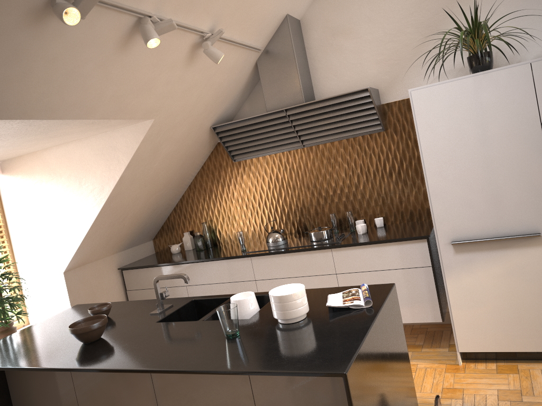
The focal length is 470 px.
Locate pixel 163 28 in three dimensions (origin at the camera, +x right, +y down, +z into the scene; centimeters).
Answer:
(-63, -92, 277)

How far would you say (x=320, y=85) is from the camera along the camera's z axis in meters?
4.32

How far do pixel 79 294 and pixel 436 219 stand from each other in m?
3.22

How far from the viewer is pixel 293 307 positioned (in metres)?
2.23

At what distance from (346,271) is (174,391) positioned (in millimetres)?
1806

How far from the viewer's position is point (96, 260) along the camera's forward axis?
4585 millimetres

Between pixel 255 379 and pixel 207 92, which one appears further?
pixel 207 92

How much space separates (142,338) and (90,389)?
562mm

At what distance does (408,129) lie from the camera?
4049mm

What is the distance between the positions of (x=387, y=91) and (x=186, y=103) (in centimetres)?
173

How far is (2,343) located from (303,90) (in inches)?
115

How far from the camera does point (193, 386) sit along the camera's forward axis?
7.81 feet

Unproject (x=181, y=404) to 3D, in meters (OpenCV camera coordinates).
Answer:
(-0.46, 1.15, 2.43)

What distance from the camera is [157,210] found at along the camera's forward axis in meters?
4.88

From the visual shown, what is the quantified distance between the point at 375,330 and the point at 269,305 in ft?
2.36

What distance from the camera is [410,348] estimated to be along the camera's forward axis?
377 cm

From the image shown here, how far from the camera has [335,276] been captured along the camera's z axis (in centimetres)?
386

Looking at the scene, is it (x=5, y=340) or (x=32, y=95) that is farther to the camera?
(x=5, y=340)

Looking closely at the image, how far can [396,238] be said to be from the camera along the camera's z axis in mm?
3607

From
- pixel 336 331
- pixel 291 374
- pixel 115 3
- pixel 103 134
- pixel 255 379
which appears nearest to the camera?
pixel 291 374

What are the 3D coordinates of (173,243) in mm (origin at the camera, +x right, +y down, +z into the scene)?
(-1086, 676, 5244)

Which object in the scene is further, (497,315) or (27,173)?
(27,173)

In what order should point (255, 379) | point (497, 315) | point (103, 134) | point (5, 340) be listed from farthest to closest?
point (103, 134) > point (497, 315) > point (5, 340) > point (255, 379)
